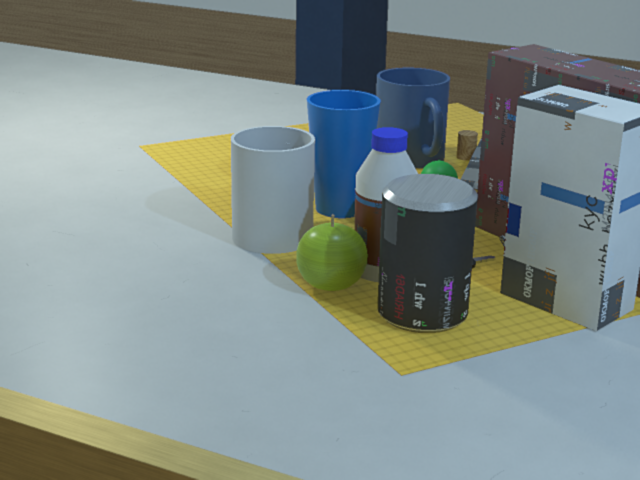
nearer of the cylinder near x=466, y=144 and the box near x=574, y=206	The box.
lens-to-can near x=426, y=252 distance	83.4 centimetres.
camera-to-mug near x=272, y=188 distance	97.8 centimetres.
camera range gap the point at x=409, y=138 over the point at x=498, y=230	16.7 centimetres.
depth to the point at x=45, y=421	48.8 centimetres.
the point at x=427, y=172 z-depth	112.2 centimetres.
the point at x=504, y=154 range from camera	101.7 centimetres.
